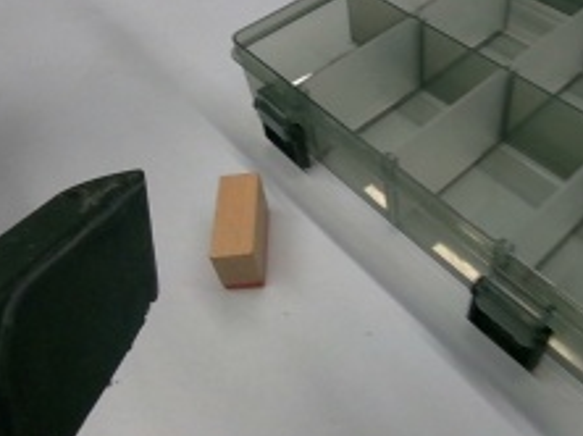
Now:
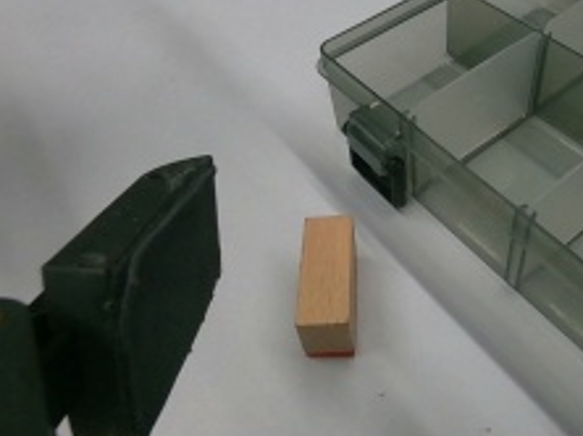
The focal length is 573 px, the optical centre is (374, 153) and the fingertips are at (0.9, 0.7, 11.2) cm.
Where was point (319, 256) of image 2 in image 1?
[230, 204]
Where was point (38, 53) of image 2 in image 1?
out of view
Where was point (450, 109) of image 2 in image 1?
[341, 84]
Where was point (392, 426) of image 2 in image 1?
[294, 337]
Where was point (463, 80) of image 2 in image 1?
[348, 59]
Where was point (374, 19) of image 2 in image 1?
[280, 12]
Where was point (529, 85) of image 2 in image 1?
[414, 64]
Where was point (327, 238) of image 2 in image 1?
[238, 191]
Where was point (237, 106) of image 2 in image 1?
[168, 92]
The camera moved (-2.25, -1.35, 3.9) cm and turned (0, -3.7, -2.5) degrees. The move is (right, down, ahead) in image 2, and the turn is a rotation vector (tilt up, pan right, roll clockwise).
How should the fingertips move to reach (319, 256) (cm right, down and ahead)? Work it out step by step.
Same point in image 1: (230, 204)
Lens distortion: small
Without the rotation = (230, 204) rotated by (0, 3.7, 2.5) degrees = (267, 198)
Shift in y = 198 − 256 = -58 px
Pixels from centre = 198 − 153 = 45 px
Depth = (focal length × move down − pixels from centre × move ahead) ÷ shift = (573 × (-1.35) − 45 × 3.9) ÷ (-58) = (-773.55 − 175.5) ÷ (-58) = -949.05 ÷ (-58) = 16.4 cm
Right of the camera = (x − centre x) × depth ÷ focal length = (319 − 374) × 16.4 ÷ 573 = -1.6 cm
Down from the camera = (y − centre y) × depth ÷ focal length = (256 − 153) × 16.4 ÷ 573 = 2.9 cm
Offset = (right, down, depth) − fingertips = (-1.6, 2.9, 16.4) − (0.9, 0.7, 11.2) = (-2.5, 2.2, 5.2) cm
Between the fingers? no
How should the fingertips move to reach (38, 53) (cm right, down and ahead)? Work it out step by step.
Same point in image 1: out of view, so can't triangulate
Depth by eye ≈ 28.8 cm
Right of the camera ≈ -17.1 cm
Down from the camera ≈ -5.1 cm
Offset = (right, down, depth) − fingertips = (-17.1, -5.1, 28.8) − (0.9, 0.7, 11.2) = (-18.0, -5.8, 17.6) cm
Between the fingers? no
